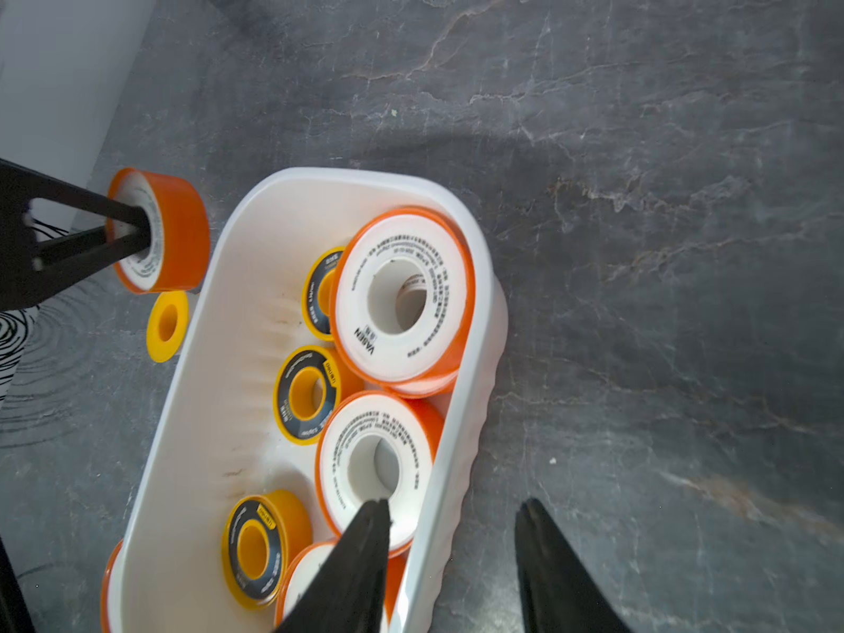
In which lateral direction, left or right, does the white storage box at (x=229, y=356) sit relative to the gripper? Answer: Left.
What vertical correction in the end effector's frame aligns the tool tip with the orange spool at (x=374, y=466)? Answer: 6.0cm down.
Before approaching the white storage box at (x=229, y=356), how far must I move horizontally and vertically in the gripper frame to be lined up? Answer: 12.9cm to the left, 2.4cm down.
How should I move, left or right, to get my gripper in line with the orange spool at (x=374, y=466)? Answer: Left.
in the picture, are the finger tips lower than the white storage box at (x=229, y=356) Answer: Yes.
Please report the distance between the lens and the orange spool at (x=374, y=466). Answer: Approximately 18.5cm.
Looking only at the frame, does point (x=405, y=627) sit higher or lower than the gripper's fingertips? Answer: Lower.
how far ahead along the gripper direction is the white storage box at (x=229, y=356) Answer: Approximately 11.0cm.
